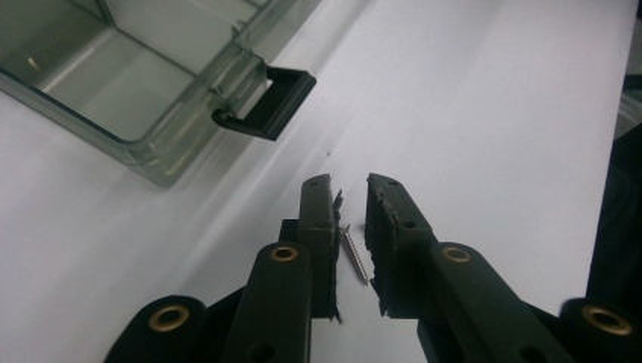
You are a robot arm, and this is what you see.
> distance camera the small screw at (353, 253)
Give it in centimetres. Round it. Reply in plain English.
Relative to the camera, the small screw at (353, 253) sits at a depth of 13cm.
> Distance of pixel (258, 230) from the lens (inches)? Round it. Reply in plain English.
Measured from the camera, pixel (258, 230) is 5in away.
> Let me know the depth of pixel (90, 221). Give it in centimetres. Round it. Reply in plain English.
Seen from the camera, pixel (90, 221) lies at a depth of 11cm.
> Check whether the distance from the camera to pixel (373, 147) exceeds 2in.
yes
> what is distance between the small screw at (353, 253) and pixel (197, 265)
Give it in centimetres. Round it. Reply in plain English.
The distance of the small screw at (353, 253) from pixel (197, 265) is about 6cm.
